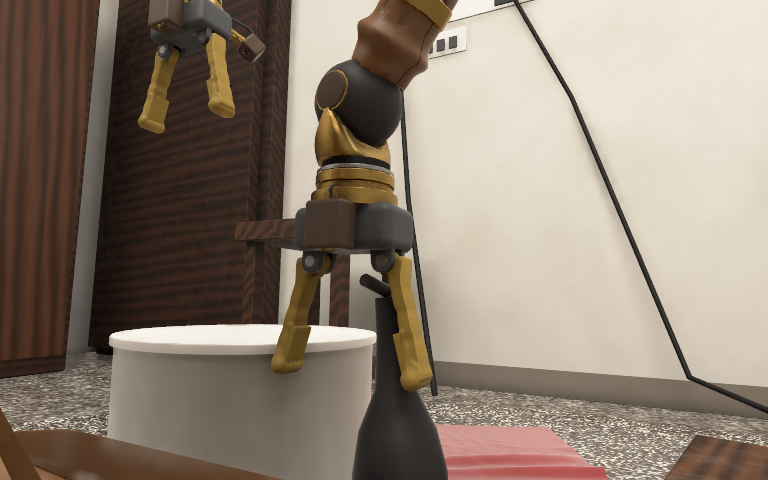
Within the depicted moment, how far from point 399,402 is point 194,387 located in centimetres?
18.0

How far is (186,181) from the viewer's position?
76.76 inches

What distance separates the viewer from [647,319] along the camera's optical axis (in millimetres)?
1270

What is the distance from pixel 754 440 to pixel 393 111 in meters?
1.09

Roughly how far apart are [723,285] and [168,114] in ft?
6.97

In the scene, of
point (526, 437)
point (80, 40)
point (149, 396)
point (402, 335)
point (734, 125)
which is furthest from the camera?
point (80, 40)

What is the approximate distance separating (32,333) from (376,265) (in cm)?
174.3

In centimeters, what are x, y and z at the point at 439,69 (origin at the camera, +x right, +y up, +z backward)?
(19.6, 60.2, -164.4)

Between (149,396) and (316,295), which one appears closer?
(149,396)

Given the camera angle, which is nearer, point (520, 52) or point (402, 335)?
point (402, 335)

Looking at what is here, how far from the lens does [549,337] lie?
54.23 inches

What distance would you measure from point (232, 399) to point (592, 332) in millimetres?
1187

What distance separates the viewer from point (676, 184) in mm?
1276

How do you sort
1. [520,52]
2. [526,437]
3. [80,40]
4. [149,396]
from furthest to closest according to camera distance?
[80,40] → [520,52] → [526,437] → [149,396]

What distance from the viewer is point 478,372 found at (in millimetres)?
1460

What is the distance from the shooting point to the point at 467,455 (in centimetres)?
80.9

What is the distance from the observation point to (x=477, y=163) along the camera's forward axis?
5.054ft

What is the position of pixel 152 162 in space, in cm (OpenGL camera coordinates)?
(-102.7, 34.4, -206.4)

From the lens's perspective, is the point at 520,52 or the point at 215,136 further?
the point at 215,136

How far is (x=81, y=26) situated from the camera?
1.77 m

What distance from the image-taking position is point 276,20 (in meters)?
1.91

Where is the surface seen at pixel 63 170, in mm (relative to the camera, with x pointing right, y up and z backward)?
(-1167, 253, -1694)

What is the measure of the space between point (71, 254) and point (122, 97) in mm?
902
